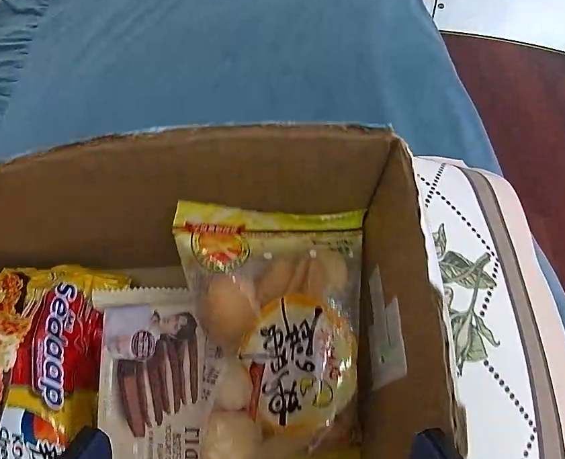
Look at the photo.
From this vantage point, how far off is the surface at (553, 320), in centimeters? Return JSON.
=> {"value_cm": 21.4}
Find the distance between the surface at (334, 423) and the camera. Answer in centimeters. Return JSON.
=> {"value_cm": 15.3}
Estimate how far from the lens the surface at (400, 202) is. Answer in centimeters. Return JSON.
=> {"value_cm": 14.3}
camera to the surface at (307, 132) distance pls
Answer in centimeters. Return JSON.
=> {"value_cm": 14.4}
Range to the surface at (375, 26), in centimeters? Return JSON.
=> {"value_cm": 80.6}
